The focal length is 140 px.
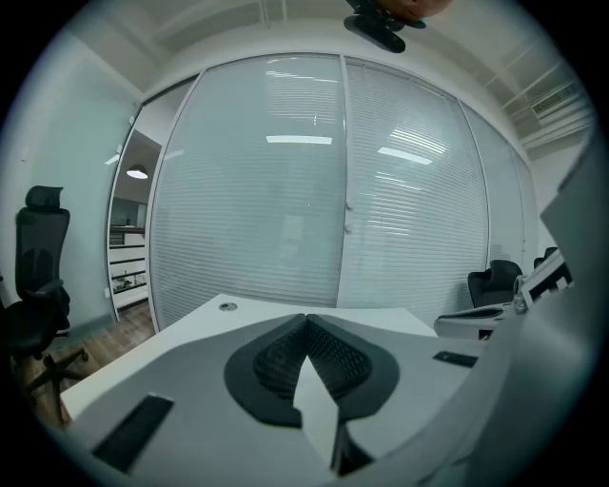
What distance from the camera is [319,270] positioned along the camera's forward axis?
57.1 cm

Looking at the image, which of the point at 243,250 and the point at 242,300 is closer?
the point at 242,300

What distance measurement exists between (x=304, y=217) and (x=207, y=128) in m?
0.708

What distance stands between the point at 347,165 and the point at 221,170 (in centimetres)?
55.7

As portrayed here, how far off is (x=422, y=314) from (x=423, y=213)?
0.506 meters

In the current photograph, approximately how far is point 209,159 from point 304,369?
0.854 metres

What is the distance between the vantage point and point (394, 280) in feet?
1.823

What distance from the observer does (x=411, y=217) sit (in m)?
0.545

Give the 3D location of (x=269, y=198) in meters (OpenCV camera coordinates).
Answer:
(-0.133, -0.175, 0.564)

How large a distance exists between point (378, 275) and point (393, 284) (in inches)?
3.73

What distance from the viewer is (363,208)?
54.8 cm

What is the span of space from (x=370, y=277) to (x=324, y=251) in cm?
22.8

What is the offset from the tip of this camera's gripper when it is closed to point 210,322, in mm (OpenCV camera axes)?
(-262, 175, 216)

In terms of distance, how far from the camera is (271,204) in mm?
565

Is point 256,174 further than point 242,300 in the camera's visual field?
Yes

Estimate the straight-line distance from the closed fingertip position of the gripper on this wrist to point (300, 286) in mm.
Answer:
485

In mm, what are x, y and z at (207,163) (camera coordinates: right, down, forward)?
(-450, -372, 560)

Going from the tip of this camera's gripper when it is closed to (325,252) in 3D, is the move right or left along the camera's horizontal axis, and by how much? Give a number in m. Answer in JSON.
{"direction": "right", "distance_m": 0.086}

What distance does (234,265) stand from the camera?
575mm

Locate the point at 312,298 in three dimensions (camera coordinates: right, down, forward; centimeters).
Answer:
(4.3, 24.1, 57.5)

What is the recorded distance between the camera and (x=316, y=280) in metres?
0.573

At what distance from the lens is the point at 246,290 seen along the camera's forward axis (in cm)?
57.7

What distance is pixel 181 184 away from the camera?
56.4 centimetres

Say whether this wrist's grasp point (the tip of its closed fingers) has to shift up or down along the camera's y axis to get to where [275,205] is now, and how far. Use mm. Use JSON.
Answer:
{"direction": "up", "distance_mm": 196}
